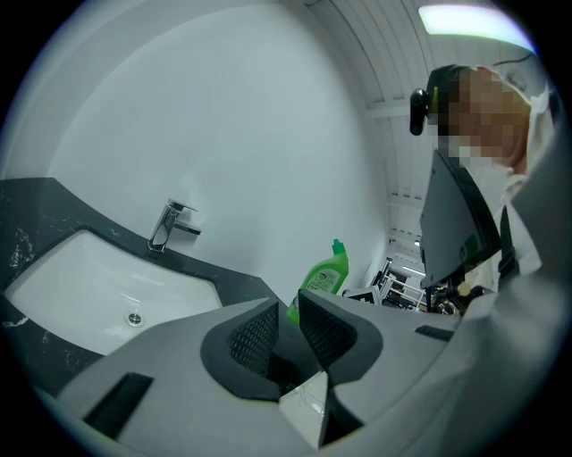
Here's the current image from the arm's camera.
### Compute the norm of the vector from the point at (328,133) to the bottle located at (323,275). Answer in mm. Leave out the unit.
876

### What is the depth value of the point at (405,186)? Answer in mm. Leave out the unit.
1848

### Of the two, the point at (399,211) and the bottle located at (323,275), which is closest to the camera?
bottle located at (323,275)

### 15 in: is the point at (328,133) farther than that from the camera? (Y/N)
Y.

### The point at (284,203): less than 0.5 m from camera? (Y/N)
N.

